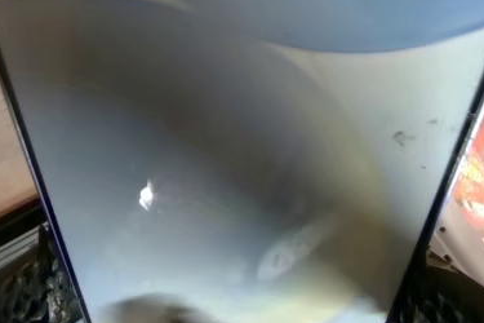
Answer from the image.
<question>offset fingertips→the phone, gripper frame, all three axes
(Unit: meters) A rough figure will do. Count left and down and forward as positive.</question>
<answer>+0.00, -0.06, -0.01</answer>
